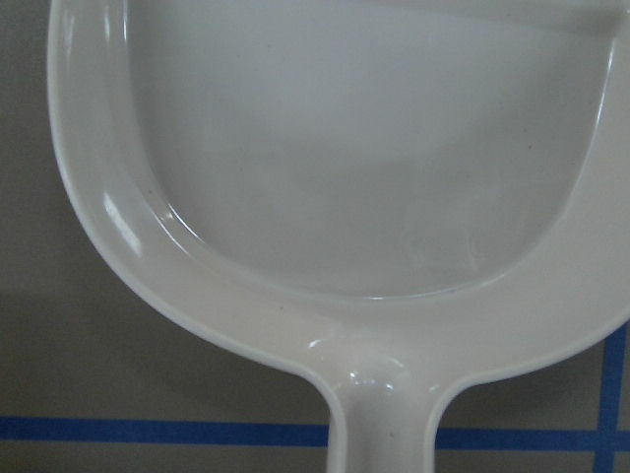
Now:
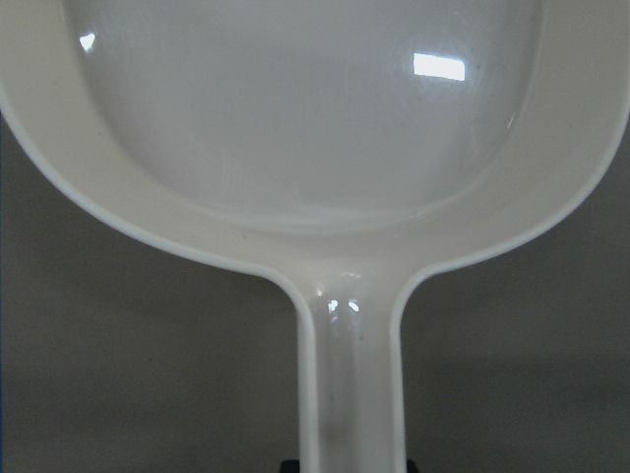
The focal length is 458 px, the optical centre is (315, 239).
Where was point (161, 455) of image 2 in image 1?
out of view
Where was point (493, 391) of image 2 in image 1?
out of view
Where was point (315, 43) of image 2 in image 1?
out of view
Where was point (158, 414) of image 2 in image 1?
out of view
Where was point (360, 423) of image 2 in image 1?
out of view
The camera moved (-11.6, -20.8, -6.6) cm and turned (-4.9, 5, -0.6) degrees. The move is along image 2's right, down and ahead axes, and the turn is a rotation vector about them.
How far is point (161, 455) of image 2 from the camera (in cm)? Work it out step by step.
Same point in image 1: out of view, so can't triangulate
Estimated depth ≈ 21.3 cm
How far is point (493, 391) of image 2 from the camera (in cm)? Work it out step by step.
Same point in image 1: out of view, so can't triangulate
Estimated depth ≈ 23.9 cm
